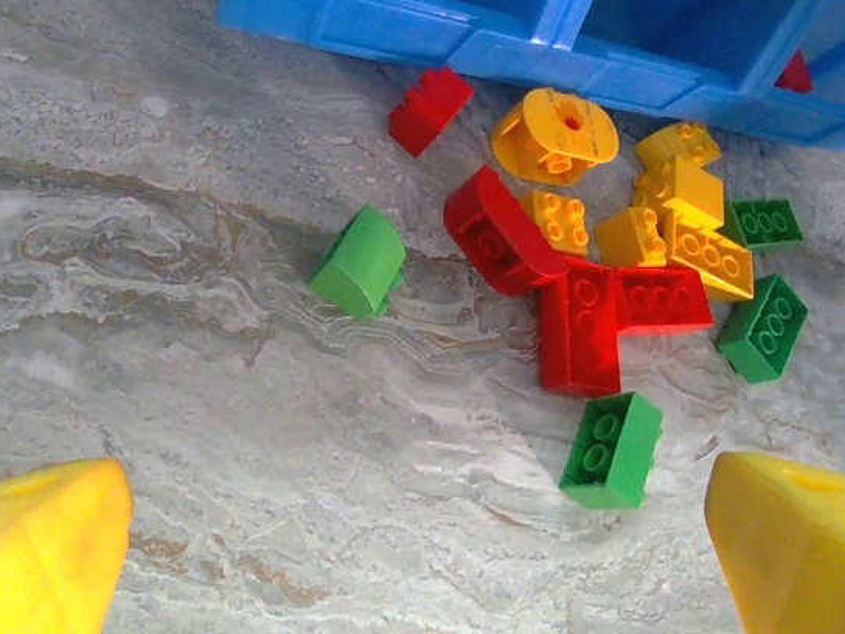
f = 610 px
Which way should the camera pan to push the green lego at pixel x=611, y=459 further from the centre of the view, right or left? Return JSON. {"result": "left"}
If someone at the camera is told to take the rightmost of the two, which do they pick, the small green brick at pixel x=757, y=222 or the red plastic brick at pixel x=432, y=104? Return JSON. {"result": "the small green brick"}
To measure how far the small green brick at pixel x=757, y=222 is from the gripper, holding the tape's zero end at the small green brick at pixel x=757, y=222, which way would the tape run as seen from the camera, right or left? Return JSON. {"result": "left"}
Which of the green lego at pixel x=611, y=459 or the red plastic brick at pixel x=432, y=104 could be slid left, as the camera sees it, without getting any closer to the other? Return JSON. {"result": "the red plastic brick"}
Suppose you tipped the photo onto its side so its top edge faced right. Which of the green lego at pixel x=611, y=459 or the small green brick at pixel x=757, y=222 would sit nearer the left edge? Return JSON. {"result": "the green lego"}
